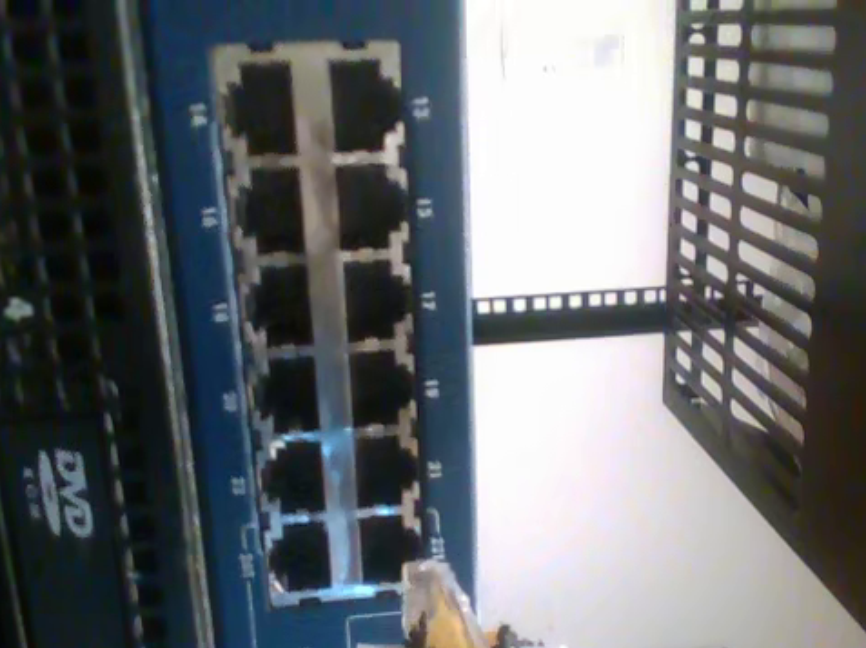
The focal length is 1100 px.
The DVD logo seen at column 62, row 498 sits 16cm from the camera.
